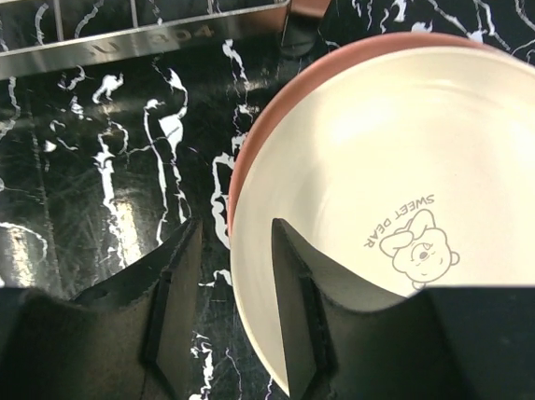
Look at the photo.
how far is the plate at [399, 167] off the gripper centerline, left or right?
3.5 inches to the right, more or less.
How far ahead of your fingertips is the plate at [399, 167], counting only the way the gripper faces?
I'd say 2.0 inches.
how far r the fingers from the dish rack at [21, 13]
7.9 inches away.
